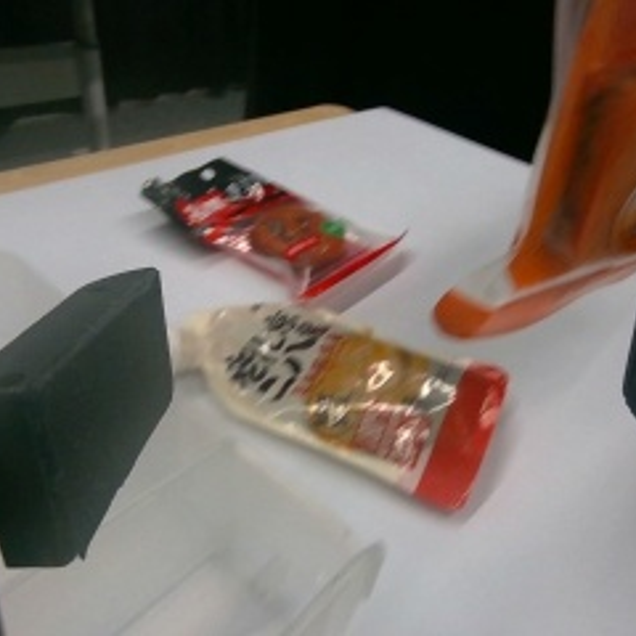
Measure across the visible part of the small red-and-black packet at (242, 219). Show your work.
Actual size ≈ 15.2 cm
Edge pixels: (154, 180), (359, 272)
Apparent size = √((359 - 154)² + (272 - 180)²) = 225 px
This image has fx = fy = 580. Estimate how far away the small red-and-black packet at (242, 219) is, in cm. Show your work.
Distance = focal length · actual size / apparent size = 580 · 15.2 / 225 = 39.2 cm
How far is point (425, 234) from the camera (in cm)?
43.9
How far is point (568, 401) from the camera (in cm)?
31.2
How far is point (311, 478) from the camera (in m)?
0.246
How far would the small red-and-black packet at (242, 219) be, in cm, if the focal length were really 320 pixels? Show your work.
Distance = focal length · actual size / apparent size = 320 · 15.2 / 225 = 21.6 cm
